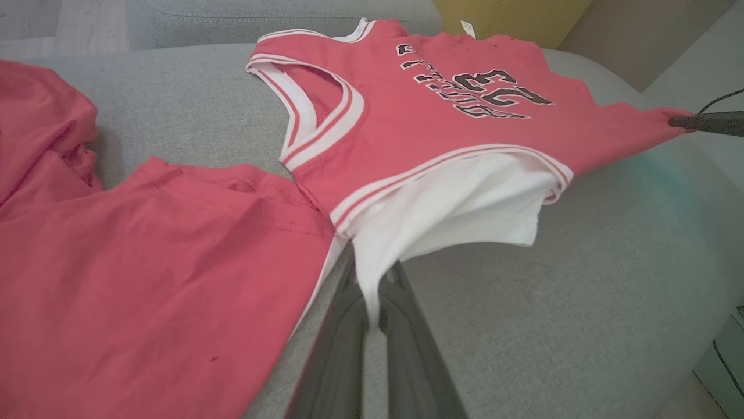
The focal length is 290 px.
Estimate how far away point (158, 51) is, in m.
0.27
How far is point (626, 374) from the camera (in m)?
0.21
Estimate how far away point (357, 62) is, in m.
0.29
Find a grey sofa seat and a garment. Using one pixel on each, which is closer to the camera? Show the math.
Grey sofa seat: pixel (166, 22), depth ≈ 37.2 cm
Garment: pixel (164, 269), depth ≈ 14.7 cm
Comparison: 14.7 < 37.2
Answer: garment
